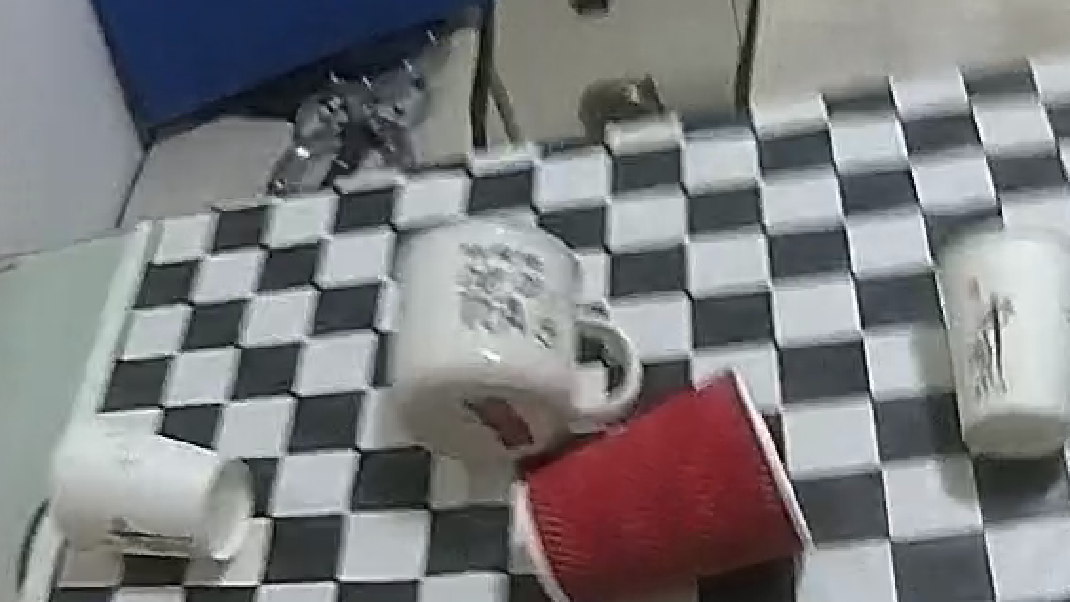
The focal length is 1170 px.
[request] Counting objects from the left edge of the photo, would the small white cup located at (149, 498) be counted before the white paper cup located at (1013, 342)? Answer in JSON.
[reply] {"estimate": "yes"}
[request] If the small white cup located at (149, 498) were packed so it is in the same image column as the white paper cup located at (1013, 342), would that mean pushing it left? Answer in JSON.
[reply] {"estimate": "no"}
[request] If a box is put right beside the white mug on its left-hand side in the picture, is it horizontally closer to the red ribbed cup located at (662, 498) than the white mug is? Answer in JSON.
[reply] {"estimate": "no"}
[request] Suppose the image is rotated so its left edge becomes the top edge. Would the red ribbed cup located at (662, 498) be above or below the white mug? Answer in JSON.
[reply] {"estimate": "below"}
